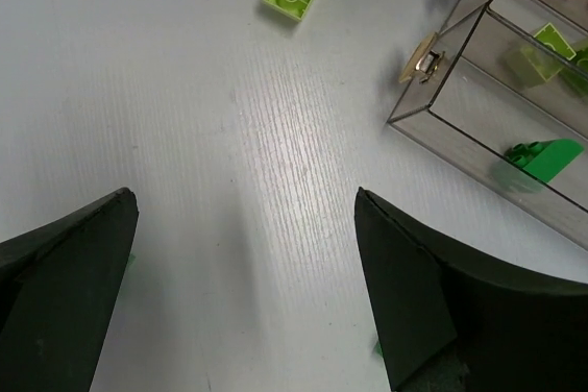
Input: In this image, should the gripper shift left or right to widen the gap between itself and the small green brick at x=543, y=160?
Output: left
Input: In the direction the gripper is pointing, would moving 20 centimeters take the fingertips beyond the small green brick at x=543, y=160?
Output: yes
